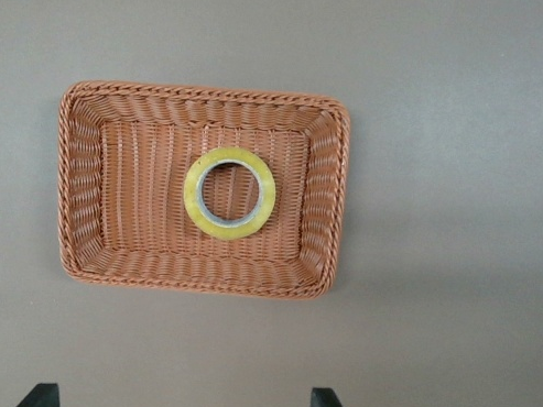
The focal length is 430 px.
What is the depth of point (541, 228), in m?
0.57
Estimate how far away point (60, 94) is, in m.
0.56
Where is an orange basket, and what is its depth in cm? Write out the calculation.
Position in the image: (132, 138)
Endpoints: (59, 180), (343, 199)
Size in the image = sqrt((343 - 59)^2 + (199 - 180)^2) = 285 px
Real size: about 34.5 cm
Distance = focal length * real size / size in the image = 430 * 34.5 / 285 = 52.1 cm
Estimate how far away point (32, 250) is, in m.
0.60
